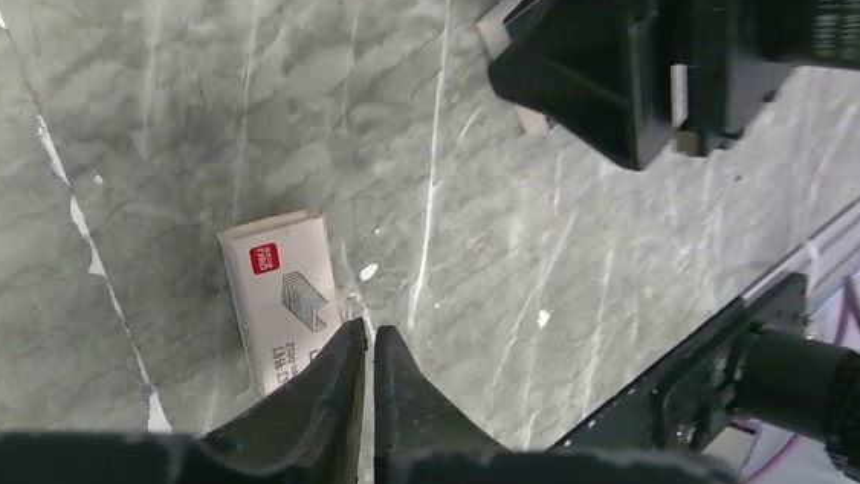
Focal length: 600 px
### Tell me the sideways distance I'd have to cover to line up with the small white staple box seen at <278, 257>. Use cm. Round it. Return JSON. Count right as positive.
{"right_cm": -3}

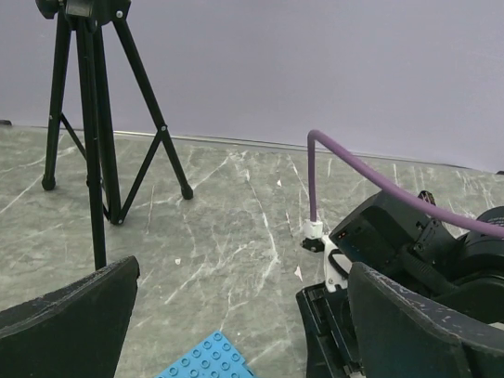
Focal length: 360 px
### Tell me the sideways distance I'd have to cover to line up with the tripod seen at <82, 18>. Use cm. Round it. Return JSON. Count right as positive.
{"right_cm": -14}

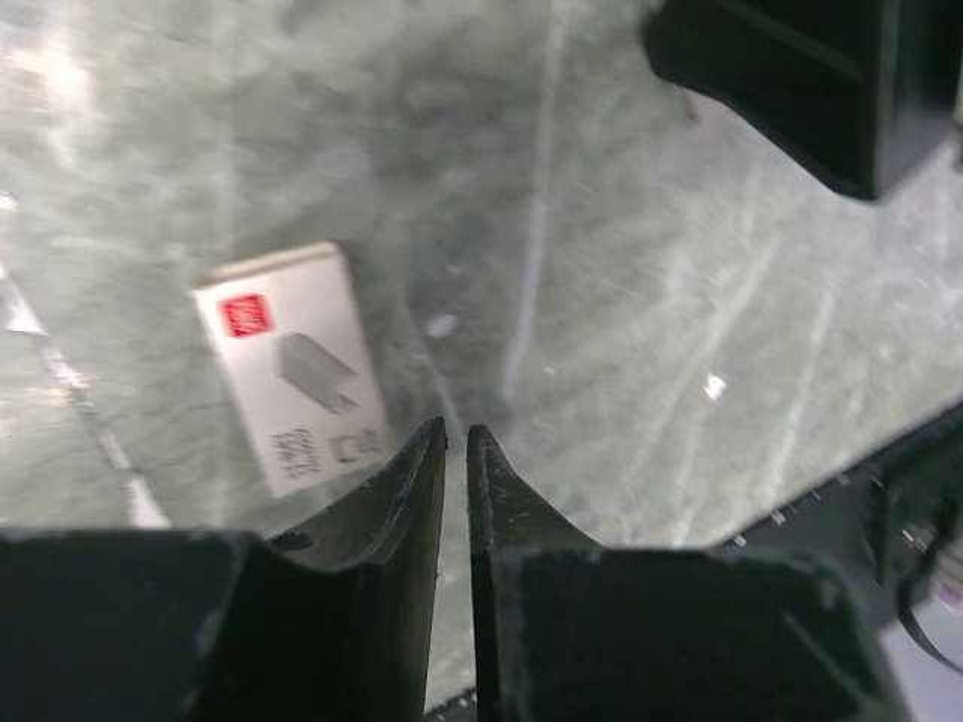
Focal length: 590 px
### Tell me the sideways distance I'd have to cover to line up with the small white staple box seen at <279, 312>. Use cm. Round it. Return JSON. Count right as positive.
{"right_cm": -4}

